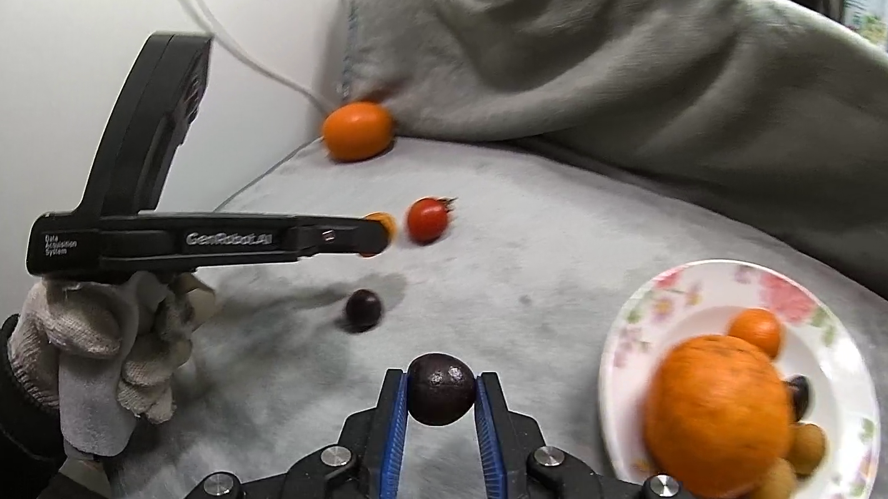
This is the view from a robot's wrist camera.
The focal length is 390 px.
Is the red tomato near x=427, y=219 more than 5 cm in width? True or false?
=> False
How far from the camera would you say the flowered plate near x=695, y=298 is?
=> 18.3 cm
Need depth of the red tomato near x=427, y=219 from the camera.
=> 27.1 cm
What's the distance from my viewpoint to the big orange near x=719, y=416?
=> 9.8 cm
